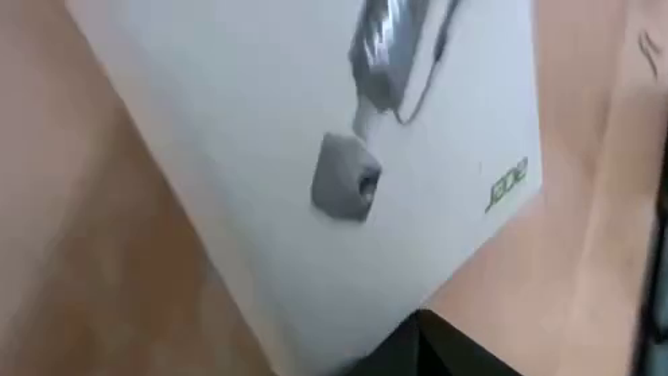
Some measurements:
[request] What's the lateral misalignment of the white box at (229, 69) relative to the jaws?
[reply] My estimate is 3.3 cm left.
